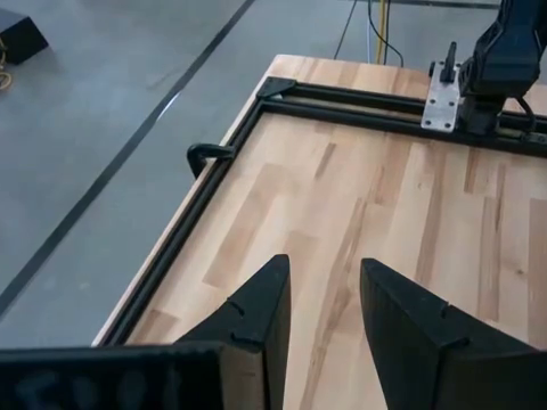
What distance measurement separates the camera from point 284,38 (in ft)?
8.062

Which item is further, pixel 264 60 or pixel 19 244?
pixel 264 60

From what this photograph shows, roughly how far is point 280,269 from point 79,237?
1.834 meters

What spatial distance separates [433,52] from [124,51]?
6.828 feet

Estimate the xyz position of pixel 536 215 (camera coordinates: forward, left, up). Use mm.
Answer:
(479, -358, -15)

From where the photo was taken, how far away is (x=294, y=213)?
545 millimetres

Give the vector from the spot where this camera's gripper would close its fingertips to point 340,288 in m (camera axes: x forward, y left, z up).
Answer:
(0.356, -0.069, -0.086)

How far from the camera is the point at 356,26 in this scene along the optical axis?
242.4 centimetres

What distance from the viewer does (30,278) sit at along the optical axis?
1.613 m

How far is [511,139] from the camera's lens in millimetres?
542

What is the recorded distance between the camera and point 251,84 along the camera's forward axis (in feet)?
7.209

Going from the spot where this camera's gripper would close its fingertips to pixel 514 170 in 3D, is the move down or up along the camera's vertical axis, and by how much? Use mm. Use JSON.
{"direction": "up", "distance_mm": 72}

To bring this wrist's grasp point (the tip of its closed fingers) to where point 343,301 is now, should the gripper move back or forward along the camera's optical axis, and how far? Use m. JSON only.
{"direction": "forward", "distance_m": 0.345}

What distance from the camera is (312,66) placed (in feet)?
2.453

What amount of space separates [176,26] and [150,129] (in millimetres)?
1137

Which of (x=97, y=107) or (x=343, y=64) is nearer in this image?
(x=343, y=64)

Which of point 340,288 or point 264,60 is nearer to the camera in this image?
point 340,288

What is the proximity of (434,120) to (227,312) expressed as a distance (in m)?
0.596

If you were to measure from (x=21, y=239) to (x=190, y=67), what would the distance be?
1.388 m

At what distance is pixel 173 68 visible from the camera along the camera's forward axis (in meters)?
2.436

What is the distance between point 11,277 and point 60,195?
0.445 metres

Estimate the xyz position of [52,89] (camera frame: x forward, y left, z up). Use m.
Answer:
(2.498, 1.444, 0.759)

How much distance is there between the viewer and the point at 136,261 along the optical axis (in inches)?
61.70

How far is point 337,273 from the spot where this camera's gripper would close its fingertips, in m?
0.381

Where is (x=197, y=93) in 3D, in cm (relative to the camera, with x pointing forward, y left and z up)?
(223.0, 44.8, 66.1)

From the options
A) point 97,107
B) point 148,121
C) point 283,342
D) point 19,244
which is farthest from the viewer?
point 97,107

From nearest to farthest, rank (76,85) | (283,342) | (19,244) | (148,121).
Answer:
(283,342), (19,244), (148,121), (76,85)
